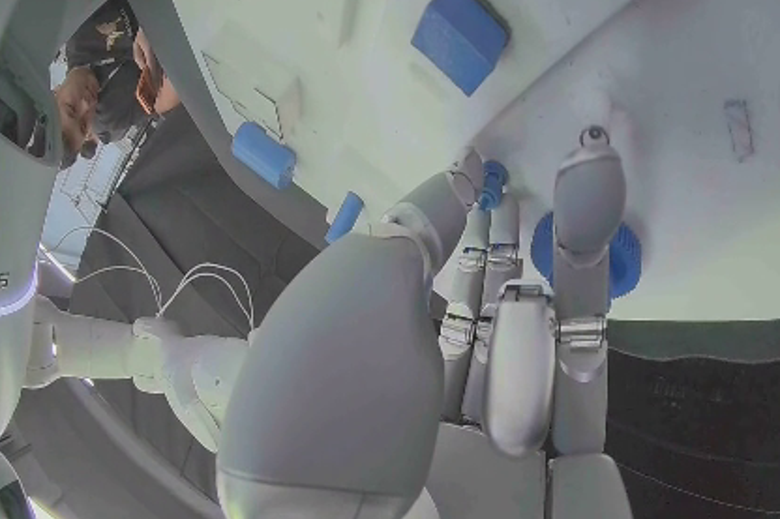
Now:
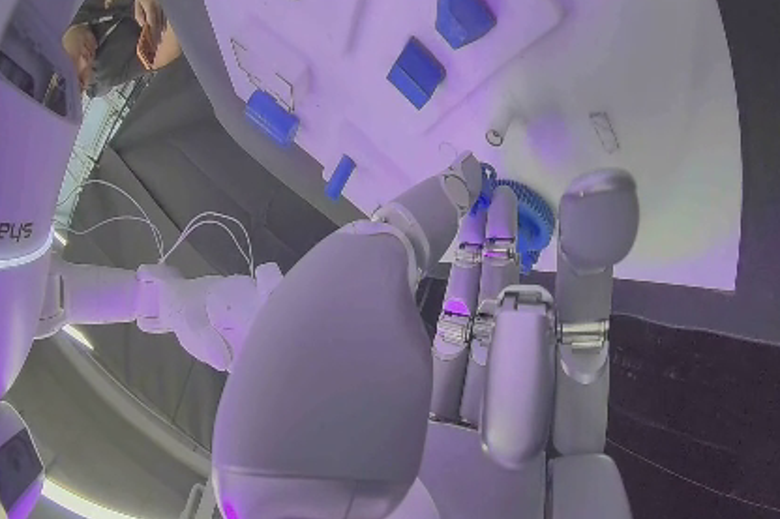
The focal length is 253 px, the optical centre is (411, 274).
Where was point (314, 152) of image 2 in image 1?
[315, 192]
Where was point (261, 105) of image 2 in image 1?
[250, 139]
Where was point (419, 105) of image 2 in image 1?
[468, 89]
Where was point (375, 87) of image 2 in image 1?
[388, 81]
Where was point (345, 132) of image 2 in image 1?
[350, 162]
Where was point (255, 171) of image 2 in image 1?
[263, 218]
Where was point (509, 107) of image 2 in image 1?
[606, 95]
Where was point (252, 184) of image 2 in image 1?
[260, 231]
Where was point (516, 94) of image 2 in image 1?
[621, 72]
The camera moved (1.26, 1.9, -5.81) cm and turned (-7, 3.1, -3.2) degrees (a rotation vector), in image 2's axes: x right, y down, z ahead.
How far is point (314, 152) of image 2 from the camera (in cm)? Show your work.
In image 1: (315, 192)
Lens distortion: too large to triangulate
Depth ≈ 31.7 cm
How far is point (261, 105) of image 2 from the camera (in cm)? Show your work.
In image 1: (250, 139)
Lens distortion: too large to triangulate
Depth ≈ 23.4 cm
